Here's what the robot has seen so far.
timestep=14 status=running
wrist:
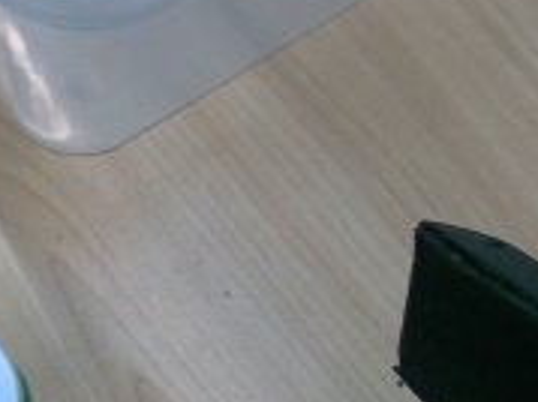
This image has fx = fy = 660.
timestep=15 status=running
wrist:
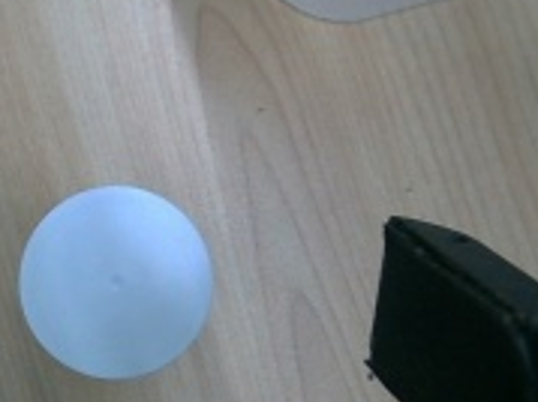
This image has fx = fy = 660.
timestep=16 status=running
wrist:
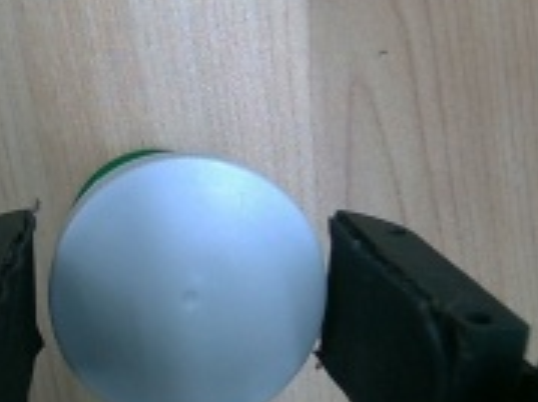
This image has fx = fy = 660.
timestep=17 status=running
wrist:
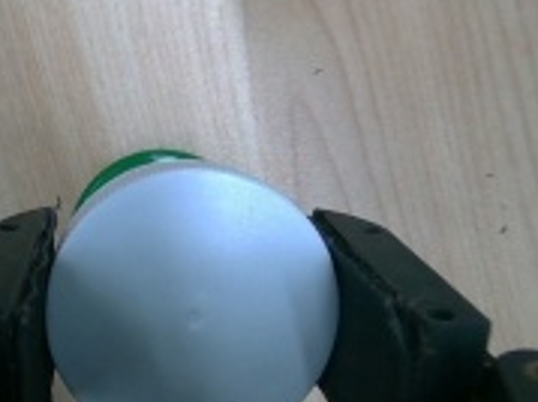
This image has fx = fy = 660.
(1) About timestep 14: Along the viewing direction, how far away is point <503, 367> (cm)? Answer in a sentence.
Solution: Its depth is about 8.5 centimeters.
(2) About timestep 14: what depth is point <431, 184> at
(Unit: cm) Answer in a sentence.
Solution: I'd say 26.9 centimeters.
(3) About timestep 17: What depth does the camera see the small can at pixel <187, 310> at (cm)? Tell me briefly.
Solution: Estimated at 8.2 centimeters.
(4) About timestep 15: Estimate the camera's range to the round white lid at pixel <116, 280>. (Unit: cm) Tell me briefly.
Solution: 13.2 centimeters.
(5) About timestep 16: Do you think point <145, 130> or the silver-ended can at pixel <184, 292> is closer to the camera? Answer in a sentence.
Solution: It looks like the silver-ended can at pixel <184, 292> is nearer.
